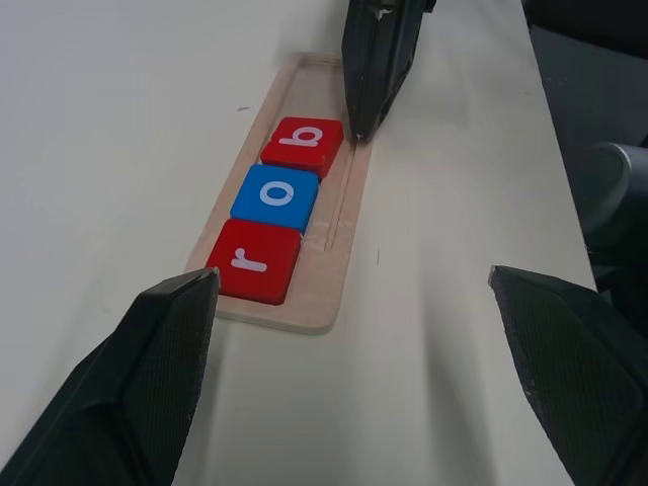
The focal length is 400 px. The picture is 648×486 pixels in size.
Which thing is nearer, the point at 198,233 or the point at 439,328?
the point at 439,328

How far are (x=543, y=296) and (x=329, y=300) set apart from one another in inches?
2.53

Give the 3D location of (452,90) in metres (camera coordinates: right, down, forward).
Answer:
(0.066, -0.080, 0.204)

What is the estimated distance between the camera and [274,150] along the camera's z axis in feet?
0.521

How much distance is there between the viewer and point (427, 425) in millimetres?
113

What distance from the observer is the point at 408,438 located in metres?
0.111

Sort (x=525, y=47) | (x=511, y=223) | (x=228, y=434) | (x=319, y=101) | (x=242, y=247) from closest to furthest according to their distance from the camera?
(x=228, y=434) < (x=242, y=247) < (x=511, y=223) < (x=319, y=101) < (x=525, y=47)

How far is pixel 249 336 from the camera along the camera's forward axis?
0.126 meters

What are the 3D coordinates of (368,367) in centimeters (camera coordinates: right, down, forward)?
(1.3, 3.7, 12.2)

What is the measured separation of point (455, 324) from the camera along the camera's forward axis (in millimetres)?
130

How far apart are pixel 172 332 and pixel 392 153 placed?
131 millimetres

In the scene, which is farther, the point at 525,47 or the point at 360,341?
the point at 525,47

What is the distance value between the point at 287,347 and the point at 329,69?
5.93 inches

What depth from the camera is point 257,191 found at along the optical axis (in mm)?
147

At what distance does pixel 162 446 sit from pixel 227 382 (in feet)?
0.165

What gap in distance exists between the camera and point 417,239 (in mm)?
149

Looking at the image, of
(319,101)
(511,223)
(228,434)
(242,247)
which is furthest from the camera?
(319,101)

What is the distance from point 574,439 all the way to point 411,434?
4.9 centimetres

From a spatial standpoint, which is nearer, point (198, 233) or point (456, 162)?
point (198, 233)

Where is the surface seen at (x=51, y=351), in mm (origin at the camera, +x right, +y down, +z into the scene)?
(-87, 34, 125)

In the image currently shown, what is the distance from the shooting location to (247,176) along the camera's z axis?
5.99 inches

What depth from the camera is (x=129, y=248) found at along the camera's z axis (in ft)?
0.485

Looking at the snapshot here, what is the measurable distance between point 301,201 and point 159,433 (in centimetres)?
9.3
